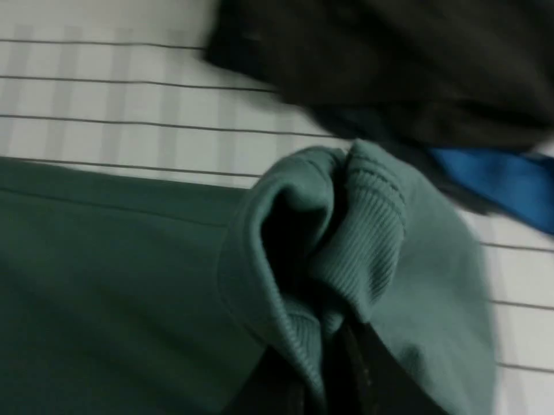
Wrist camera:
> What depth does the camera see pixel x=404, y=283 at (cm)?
18.6cm, roughly.
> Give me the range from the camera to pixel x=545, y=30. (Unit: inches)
12.6in.
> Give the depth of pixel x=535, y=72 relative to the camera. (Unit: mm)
It's roughly 316mm from the lens.
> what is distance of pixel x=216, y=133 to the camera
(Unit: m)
Maybe 0.433m.
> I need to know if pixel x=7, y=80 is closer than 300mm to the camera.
no
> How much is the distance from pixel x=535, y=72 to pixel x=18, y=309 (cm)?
Best guess: 37.4cm.
